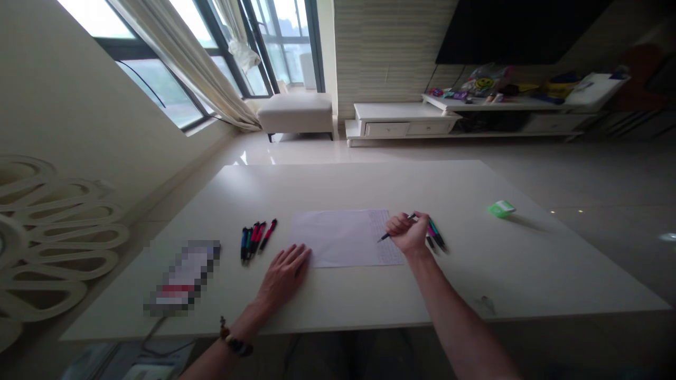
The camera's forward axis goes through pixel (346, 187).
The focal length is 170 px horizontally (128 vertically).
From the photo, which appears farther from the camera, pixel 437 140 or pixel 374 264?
pixel 437 140

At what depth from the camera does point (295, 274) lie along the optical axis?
1.232 feet

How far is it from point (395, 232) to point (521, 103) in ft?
7.30

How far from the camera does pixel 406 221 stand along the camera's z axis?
0.38 metres

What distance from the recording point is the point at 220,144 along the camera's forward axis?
163.1 centimetres

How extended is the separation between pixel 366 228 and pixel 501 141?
1949mm

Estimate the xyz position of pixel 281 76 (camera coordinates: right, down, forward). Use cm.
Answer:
(-134.8, -305.4, 347.1)

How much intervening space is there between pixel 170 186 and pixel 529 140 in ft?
10.10

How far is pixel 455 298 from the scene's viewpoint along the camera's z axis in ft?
0.96

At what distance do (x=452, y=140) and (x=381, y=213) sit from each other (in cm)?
166.1

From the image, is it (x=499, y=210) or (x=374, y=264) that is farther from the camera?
(x=499, y=210)

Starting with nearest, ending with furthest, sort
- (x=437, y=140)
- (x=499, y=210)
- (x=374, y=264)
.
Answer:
(x=374, y=264), (x=499, y=210), (x=437, y=140)

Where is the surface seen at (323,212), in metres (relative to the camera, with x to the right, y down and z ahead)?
(-0.075, 0.109, 0.550)

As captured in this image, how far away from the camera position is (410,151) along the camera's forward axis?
5.765 feet

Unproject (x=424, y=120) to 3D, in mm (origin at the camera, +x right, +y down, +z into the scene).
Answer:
(688, -775, 1472)

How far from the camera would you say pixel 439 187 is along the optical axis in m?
1.84

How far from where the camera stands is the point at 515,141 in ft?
5.20

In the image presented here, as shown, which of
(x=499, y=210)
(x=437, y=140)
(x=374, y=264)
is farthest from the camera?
(x=437, y=140)

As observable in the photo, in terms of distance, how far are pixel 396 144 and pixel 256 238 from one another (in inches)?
65.11

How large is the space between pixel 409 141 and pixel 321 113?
92.7 centimetres

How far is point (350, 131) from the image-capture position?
1.63 meters

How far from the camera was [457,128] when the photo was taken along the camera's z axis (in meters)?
1.67
